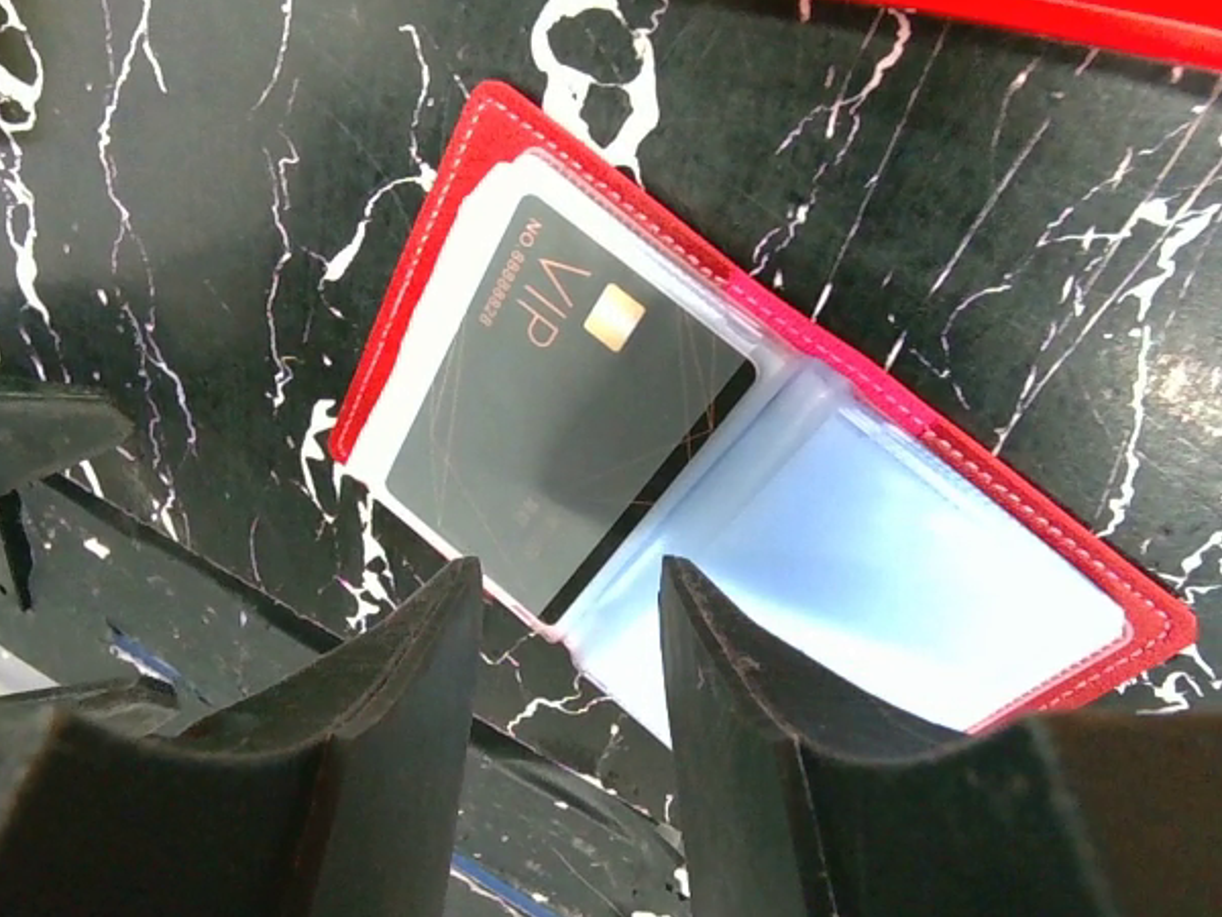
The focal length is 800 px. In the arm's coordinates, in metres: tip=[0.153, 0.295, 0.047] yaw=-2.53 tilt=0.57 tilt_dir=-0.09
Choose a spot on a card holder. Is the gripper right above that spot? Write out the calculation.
Card holder: at (679, 414)
Spot straight below the gripper: (619, 518)
Offset right in the picture ≈ 0.011 m
Offset up in the picture ≈ 0.026 m
Picture right, in the arm's axes = (cos(yaw), sin(yaw)) = (cos(-2.53), sin(-2.53)) = (-0.819, -0.574)
Picture up, in the arm's axes = (-sin(yaw), cos(yaw)) = (0.574, -0.819)
Move = offset right × picture right + offset up × picture up = 0.011 × (-0.819, -0.574) + 0.026 × (0.574, -0.819) = (0.006, -0.028) m
New position = tip + move = (0.153, 0.295) + (0.006, -0.028) = (0.159, 0.267) m
Distance to move = √(0.006² + (-0.028)²) = 0.029 m
Lined up (within 0.02 m)? 0.029 ≥ 0.02, so no
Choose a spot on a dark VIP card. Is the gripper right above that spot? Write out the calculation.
Dark VIP card: at (579, 392)
Spot straight below the gripper: (619, 518)
Offset right in the picture ≈ -0.010 m
Offset up in the picture ≈ 0.028 m
Picture right, in the arm's axes = (cos(yaw), sin(yaw)) = (cos(-2.53), sin(-2.53)) = (-0.819, -0.574)
Picture up, in the arm's axes = (-sin(yaw), cos(yaw)) = (0.574, -0.819)
Move = offset right × picture right + offset up × picture up = -0.010 × (-0.819, -0.574) + 0.028 × (0.574, -0.819) = (0.024, -0.017) m
New position = tip + move = (0.153, 0.295) + (0.024, -0.017) = (0.177, 0.278) m
Distance to move = √(0.024² + (-0.017)²) = 0.029 m
Lined up (within 0.02 m)? 0.029 ≥ 0.02, so no
